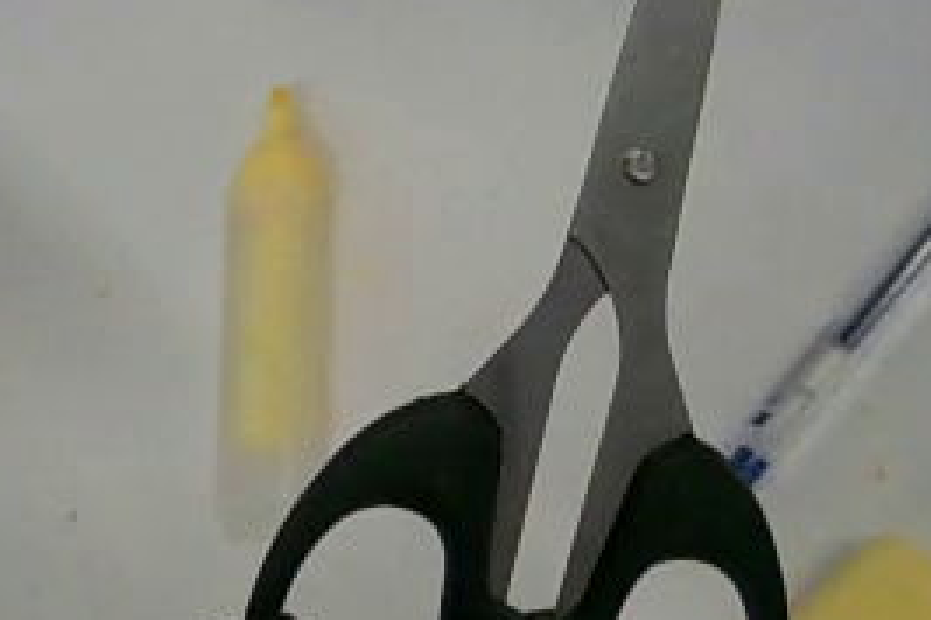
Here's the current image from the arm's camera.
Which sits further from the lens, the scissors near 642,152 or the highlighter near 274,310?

The highlighter

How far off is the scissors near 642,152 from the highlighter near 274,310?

0.17 meters

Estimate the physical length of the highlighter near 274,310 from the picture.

0.10 meters

